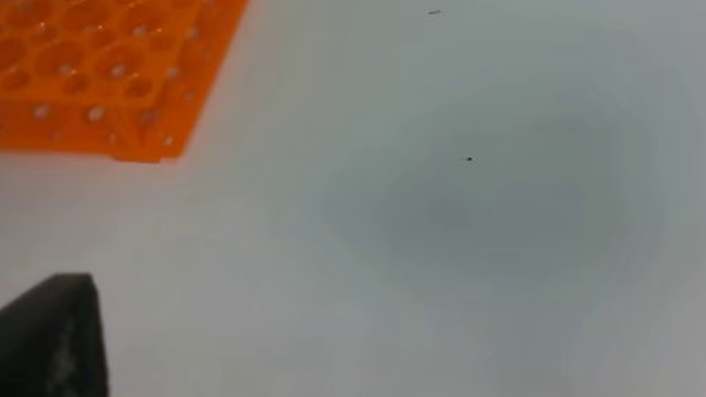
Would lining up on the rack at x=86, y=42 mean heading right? no
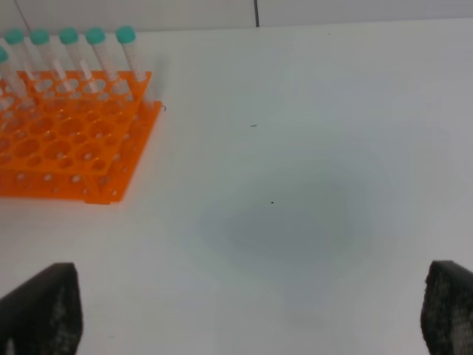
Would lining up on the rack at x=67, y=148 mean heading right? no
